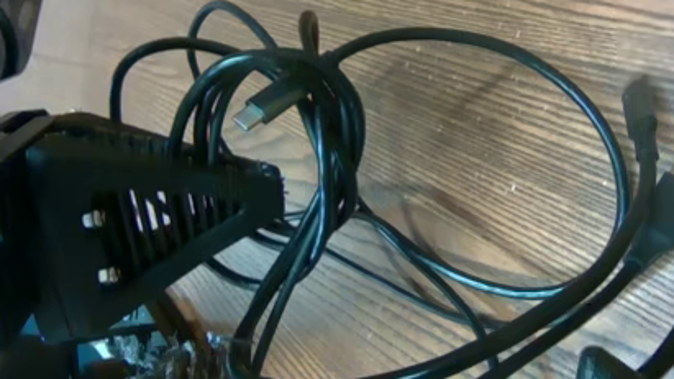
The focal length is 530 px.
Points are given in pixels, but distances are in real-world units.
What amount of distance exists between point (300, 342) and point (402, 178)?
0.142 meters

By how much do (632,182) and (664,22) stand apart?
6.1cm

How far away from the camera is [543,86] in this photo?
223mm

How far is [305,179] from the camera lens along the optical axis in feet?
1.203

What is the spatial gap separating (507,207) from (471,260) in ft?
0.106

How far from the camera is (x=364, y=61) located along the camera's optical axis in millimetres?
323

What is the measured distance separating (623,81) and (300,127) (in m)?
0.227

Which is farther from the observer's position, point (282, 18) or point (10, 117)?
point (282, 18)

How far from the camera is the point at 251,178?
199mm

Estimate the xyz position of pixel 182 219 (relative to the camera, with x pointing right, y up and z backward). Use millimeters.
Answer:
(-53, -10, -195)

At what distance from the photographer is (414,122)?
0.938 feet

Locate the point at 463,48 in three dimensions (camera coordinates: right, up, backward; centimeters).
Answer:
(6.4, 7.1, -26.1)

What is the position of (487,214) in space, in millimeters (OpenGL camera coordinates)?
(71, -12, -244)

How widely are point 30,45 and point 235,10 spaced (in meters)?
0.284

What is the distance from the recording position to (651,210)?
179 millimetres

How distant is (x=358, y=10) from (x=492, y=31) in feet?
0.363

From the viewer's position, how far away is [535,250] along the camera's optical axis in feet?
0.731

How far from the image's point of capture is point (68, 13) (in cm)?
83.0

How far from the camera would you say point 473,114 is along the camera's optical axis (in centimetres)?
25.3

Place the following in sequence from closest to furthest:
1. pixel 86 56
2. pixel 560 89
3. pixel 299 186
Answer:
1. pixel 560 89
2. pixel 299 186
3. pixel 86 56

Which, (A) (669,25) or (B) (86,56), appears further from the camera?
(B) (86,56)

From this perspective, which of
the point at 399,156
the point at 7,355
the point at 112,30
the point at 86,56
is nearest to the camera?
the point at 7,355

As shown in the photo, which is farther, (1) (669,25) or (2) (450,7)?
(2) (450,7)
